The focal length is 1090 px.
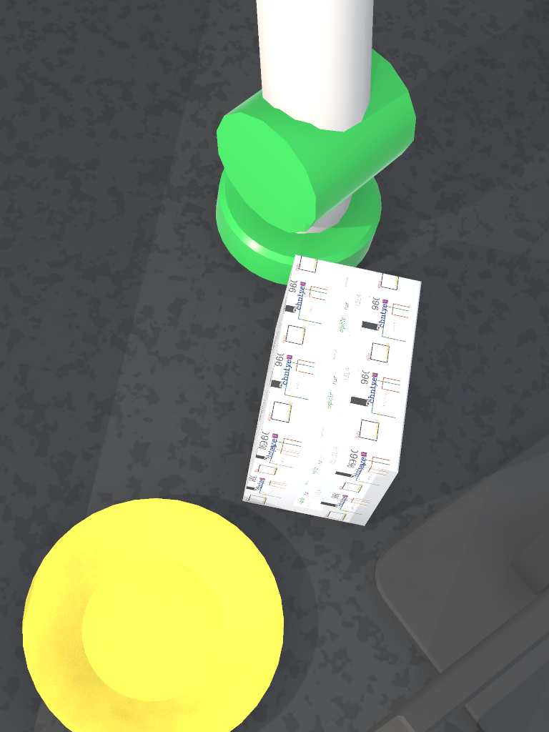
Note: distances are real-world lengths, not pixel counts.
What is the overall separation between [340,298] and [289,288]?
0.033m

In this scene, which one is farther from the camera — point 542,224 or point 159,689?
point 542,224

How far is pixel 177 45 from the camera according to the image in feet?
2.895

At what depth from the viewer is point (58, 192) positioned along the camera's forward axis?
0.804 meters

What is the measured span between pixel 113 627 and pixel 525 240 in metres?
0.425

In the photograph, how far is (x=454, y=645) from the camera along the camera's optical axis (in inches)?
26.73

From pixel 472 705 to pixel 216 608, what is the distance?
0.166 meters

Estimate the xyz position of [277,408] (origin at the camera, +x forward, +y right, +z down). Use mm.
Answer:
(639, 2, 25)

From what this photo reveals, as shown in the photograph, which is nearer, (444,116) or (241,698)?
(241,698)

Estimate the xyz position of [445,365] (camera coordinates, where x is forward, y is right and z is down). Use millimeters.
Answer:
(780, 122, 0)

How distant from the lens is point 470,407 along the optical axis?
2.518ft

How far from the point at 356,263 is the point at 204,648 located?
298 mm

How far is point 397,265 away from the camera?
813mm

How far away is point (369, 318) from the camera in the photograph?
67.4 centimetres

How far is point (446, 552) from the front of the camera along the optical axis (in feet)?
2.315

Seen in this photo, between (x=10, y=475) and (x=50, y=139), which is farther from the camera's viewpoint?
(x=50, y=139)

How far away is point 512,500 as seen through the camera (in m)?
0.729
